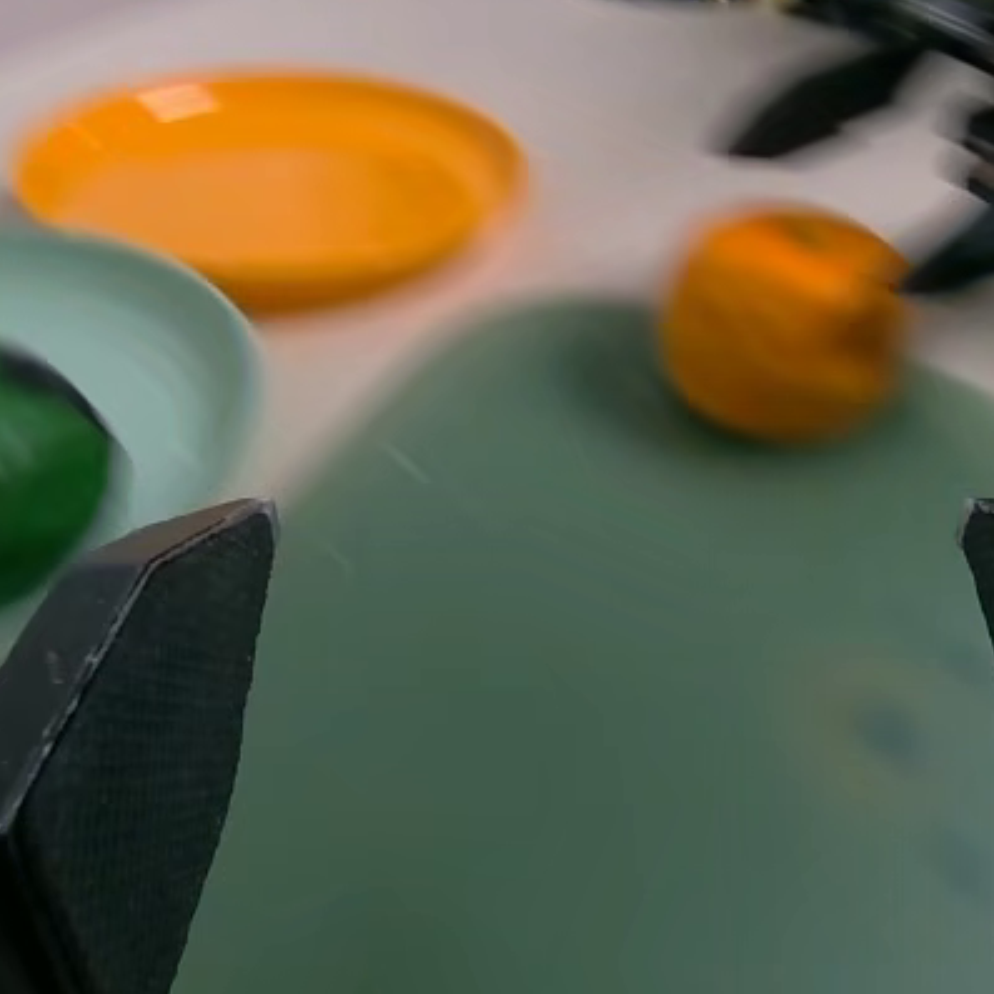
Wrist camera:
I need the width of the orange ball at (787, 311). 6.5 centimeters
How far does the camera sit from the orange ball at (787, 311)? 25.5 centimeters
